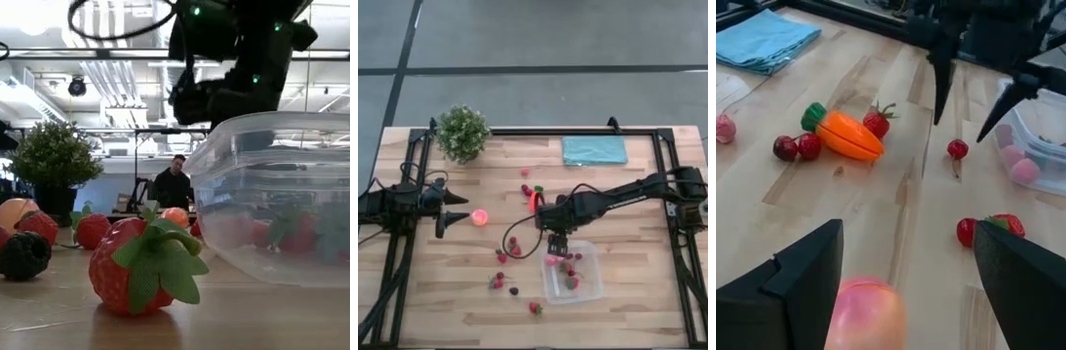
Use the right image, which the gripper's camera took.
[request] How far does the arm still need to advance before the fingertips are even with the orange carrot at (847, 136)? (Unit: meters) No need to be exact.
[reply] about 0.23m
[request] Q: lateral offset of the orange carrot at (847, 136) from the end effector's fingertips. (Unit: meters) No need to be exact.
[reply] 0.05m left
